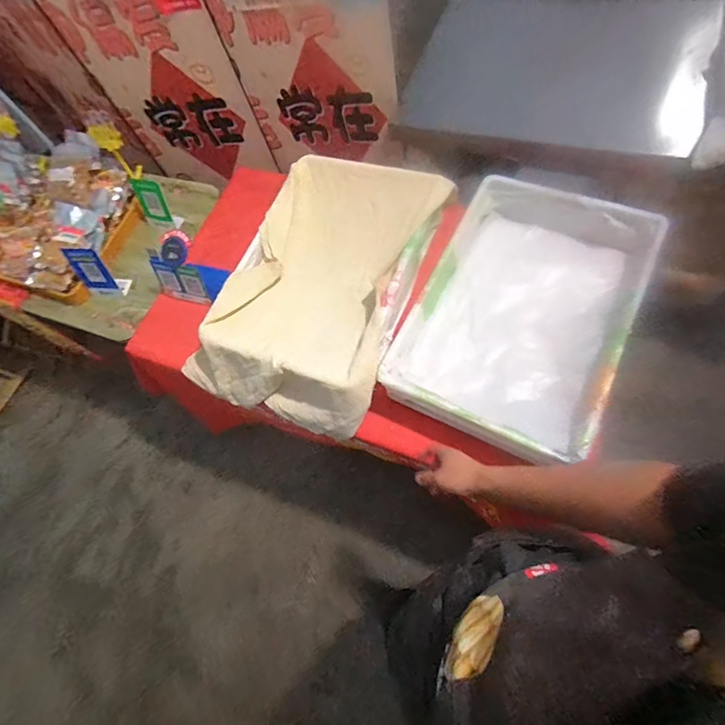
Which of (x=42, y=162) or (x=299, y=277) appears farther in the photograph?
(x=42, y=162)

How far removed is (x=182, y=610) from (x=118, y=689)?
1.098 ft

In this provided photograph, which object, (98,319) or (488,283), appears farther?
(98,319)

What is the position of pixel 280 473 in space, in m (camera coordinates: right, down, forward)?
(-0.347, 0.471, 1.775)

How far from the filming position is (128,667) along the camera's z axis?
1.59 meters

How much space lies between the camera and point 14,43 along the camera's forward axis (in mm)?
1462

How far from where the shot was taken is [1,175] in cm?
147.8

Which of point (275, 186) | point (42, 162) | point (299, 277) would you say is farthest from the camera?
point (42, 162)

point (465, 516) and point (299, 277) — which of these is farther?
point (465, 516)

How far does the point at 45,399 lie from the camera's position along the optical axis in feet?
7.32

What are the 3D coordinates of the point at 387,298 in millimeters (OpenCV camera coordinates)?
(57, -145, 950)

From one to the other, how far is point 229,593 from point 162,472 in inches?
23.30

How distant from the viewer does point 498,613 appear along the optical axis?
358 millimetres

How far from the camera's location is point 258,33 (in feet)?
3.91

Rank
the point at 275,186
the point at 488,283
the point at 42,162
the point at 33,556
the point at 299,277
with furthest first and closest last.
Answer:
the point at 33,556
the point at 42,162
the point at 275,186
the point at 299,277
the point at 488,283

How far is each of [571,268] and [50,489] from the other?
7.571ft

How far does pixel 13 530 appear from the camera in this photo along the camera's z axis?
1.75 metres

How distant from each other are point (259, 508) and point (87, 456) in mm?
893

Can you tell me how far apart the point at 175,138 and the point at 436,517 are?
5.634ft

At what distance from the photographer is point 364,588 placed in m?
1.51

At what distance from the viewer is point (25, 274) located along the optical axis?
1.32m

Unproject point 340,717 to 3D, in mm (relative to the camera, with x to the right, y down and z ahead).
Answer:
(-71, 1165, 1377)

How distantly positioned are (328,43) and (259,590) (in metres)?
1.86
